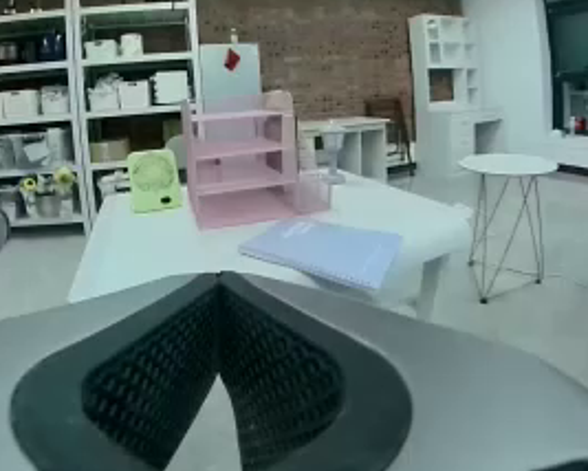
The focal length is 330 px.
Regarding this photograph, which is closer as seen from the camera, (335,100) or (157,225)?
(157,225)

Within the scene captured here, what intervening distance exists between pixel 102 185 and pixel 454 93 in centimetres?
420.2

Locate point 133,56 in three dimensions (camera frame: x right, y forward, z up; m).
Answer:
(-1.235, 2.099, 1.338)

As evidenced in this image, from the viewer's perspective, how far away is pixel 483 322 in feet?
5.28

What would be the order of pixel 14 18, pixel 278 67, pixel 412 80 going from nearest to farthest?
pixel 14 18 < pixel 278 67 < pixel 412 80

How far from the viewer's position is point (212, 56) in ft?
7.59

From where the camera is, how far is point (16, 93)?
183.6cm

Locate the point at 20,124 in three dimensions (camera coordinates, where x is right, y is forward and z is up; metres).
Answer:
(-2.234, 2.060, 0.759)

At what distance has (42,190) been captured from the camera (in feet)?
7.07

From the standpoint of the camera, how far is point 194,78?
2308mm

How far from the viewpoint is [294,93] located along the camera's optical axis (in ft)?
10.77

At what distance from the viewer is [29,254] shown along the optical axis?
210.6 cm

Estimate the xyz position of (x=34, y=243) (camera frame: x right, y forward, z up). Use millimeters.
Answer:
(-2036, 2258, -211)

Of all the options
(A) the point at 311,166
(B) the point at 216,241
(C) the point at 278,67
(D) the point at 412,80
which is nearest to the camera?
(B) the point at 216,241

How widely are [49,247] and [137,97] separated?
139.8 centimetres

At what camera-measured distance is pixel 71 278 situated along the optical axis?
1.93m

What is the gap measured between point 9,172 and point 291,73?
9.312ft

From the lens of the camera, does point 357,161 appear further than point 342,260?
Yes

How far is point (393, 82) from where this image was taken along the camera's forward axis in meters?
3.68

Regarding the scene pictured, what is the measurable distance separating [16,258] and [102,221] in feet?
6.54

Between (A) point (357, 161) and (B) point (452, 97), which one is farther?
(B) point (452, 97)

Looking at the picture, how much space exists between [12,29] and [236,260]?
2.97 metres

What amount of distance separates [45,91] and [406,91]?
3.89 metres
